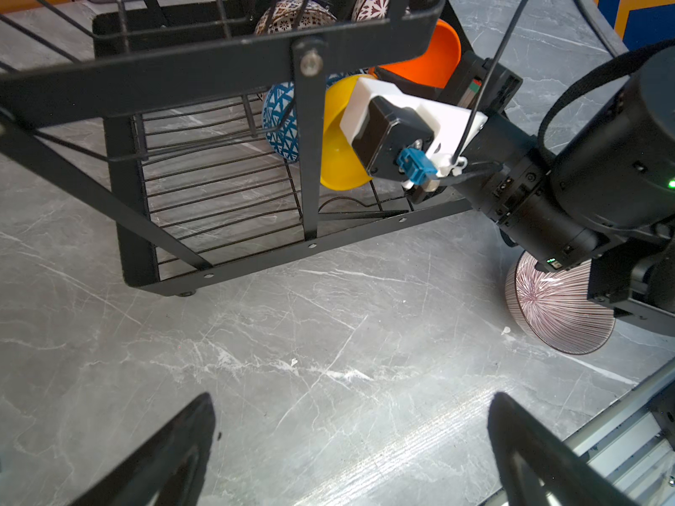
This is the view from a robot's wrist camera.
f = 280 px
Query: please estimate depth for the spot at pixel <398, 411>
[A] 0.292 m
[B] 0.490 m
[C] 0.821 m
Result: [A] 0.292 m
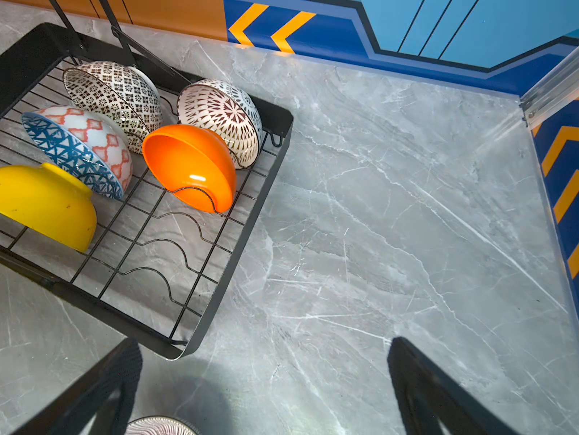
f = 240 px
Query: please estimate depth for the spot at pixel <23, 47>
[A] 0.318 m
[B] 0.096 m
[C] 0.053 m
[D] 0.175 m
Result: [A] 0.318 m
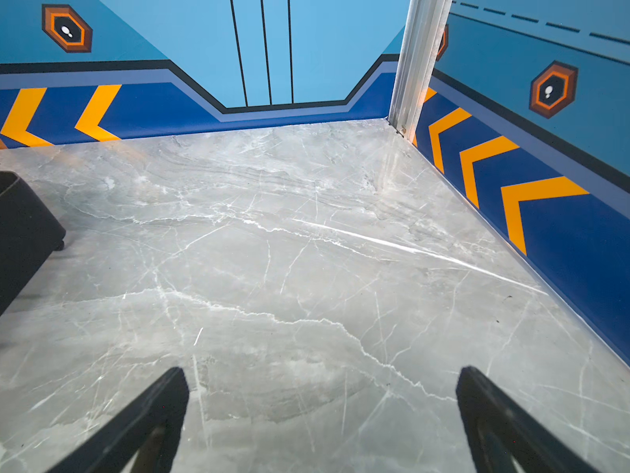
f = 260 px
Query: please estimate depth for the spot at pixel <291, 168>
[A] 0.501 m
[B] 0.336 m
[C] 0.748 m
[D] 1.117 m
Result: [B] 0.336 m
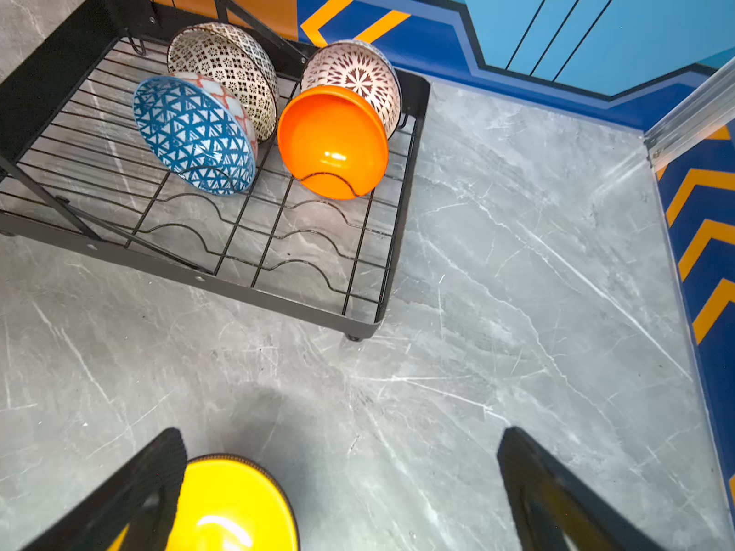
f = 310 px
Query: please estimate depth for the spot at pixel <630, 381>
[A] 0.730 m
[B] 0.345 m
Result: [B] 0.345 m
